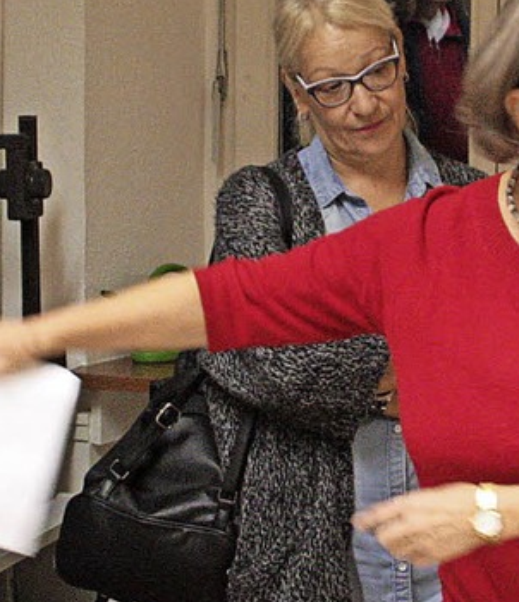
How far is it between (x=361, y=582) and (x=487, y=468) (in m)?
1.35

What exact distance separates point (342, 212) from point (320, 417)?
0.34 m

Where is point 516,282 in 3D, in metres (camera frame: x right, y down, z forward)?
(0.27, -0.02, 3.54)

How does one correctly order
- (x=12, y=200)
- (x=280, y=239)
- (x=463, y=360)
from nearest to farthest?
(x=463, y=360), (x=280, y=239), (x=12, y=200)

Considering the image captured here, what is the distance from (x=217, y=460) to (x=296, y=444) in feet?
0.78

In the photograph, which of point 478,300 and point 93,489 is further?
point 93,489

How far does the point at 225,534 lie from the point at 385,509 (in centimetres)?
158

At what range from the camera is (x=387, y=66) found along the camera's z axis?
4.73 meters

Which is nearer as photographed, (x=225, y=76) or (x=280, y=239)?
(x=280, y=239)

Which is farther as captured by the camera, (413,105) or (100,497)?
(413,105)

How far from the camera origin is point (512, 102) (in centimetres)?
358

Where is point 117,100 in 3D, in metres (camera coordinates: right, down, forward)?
(-0.28, -0.39, 6.67)

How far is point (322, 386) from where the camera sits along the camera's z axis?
4584 mm

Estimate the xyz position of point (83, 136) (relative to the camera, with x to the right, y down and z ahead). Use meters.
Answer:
(-0.33, -0.31, 6.44)

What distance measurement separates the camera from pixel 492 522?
3298 mm

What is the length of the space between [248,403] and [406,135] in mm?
476

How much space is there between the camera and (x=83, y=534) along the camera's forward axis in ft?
16.7

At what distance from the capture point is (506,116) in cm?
362

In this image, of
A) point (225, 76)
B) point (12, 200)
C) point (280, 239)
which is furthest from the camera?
point (225, 76)

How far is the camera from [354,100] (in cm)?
470

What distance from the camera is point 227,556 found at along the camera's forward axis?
4920 millimetres

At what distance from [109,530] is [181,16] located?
2185mm

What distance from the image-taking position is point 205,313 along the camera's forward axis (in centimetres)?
385
